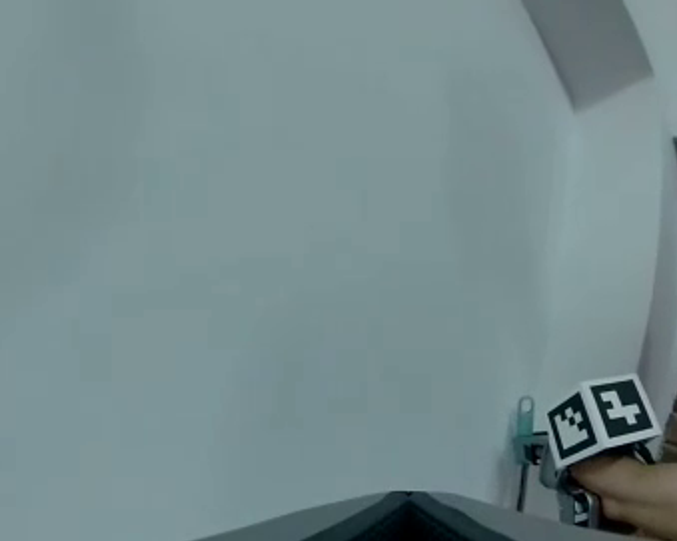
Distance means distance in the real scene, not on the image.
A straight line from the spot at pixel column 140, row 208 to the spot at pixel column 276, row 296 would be 129 millimetres long.
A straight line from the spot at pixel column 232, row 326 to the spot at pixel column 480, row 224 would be 287 millimetres long.
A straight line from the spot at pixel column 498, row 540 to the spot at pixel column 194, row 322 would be 248 millimetres long.
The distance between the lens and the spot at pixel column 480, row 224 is 336 millimetres.
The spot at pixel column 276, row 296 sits 262 millimetres from the camera.
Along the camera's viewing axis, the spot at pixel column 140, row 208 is 228 millimetres out.
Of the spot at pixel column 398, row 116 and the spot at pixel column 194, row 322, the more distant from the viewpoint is the spot at pixel column 398, row 116.
